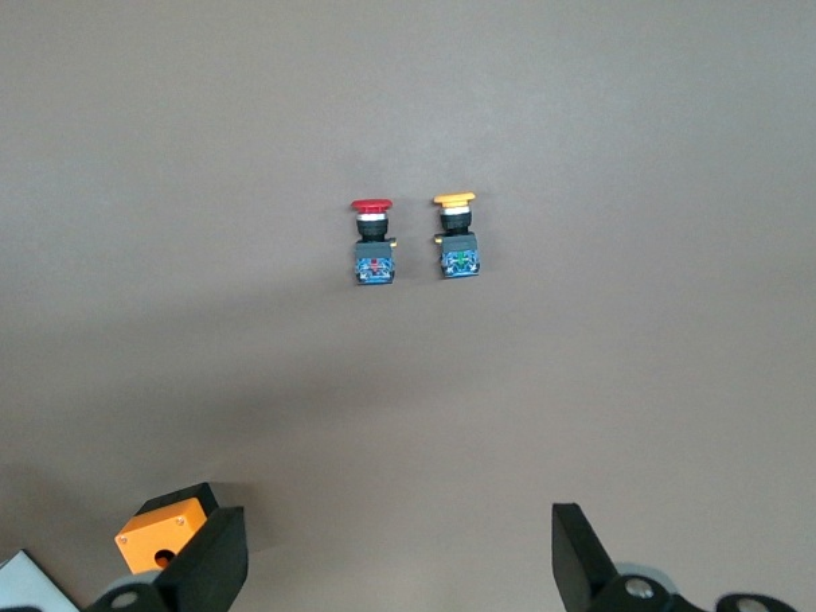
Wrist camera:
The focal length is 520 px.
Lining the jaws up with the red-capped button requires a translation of 0.049 m to the left and 0.132 m up.
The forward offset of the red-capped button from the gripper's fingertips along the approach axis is 0.326 m.
